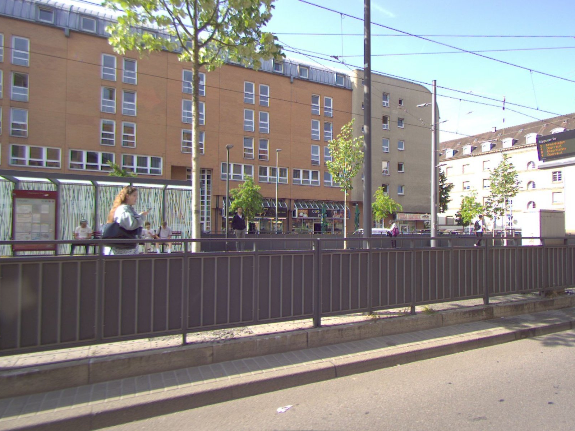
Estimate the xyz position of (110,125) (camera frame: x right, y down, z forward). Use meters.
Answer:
(-16.31, -8.02, 33.88)

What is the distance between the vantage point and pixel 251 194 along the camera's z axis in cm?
2985

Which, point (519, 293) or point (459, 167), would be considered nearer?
point (519, 293)

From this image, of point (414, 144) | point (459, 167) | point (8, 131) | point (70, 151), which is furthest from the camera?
point (459, 167)

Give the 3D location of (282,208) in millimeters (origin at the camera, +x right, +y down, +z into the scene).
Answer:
(-447, -670, 37431)

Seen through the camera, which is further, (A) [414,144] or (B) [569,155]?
(A) [414,144]

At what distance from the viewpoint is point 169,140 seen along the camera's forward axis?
111 ft

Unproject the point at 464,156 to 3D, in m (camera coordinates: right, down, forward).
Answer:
(33.98, -10.98, 65.80)

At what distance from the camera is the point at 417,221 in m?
46.4

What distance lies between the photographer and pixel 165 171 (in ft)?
111

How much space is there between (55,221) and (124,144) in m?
20.9

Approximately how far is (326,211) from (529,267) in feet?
112

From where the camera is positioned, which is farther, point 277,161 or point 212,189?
point 277,161

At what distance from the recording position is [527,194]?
56090 mm

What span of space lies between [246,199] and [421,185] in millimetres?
26090

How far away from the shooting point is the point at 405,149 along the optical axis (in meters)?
44.2

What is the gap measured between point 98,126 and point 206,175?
11428 millimetres

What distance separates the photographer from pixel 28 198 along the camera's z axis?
13008 millimetres

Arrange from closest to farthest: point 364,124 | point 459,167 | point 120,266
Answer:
point 120,266
point 364,124
point 459,167

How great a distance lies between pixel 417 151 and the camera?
44.9 meters

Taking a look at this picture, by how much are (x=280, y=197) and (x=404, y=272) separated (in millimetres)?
34608

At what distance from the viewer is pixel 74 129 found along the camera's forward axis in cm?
3094

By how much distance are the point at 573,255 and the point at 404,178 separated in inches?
1554
